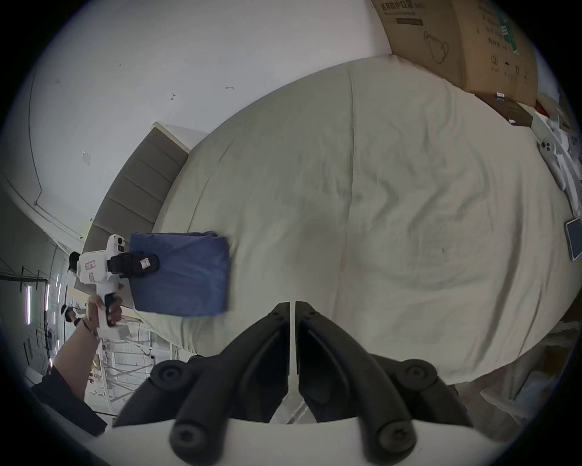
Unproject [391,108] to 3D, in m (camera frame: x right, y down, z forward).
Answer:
(0.235, -0.291, 0.285)

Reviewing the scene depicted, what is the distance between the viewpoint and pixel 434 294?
0.15 metres

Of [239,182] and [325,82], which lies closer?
[239,182]

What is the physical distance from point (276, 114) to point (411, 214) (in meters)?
0.57

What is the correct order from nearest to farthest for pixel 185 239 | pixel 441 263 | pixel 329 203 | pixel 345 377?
pixel 345 377
pixel 441 263
pixel 329 203
pixel 185 239

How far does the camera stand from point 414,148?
0.23 m

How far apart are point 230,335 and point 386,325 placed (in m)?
0.25

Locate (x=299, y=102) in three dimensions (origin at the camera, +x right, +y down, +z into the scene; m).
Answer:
(0.031, -0.467, 0.499)

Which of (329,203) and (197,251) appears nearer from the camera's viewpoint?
(329,203)

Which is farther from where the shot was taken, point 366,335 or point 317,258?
point 317,258

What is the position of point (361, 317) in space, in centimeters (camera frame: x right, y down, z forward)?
(8.5, 10.1, 18.0)

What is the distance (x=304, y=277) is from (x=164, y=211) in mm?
883

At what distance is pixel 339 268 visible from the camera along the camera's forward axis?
0.22 m

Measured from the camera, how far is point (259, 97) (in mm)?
798

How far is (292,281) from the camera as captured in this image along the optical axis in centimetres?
24.3

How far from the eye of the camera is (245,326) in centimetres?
24.9

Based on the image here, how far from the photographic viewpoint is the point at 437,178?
0.19 m

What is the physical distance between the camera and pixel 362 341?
16.7 centimetres

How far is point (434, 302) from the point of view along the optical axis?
0.467 feet

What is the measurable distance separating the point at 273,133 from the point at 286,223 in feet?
1.08

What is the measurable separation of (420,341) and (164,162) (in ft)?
4.50

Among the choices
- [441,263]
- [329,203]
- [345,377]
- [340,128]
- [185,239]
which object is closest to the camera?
[345,377]

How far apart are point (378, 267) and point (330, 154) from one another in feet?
0.75
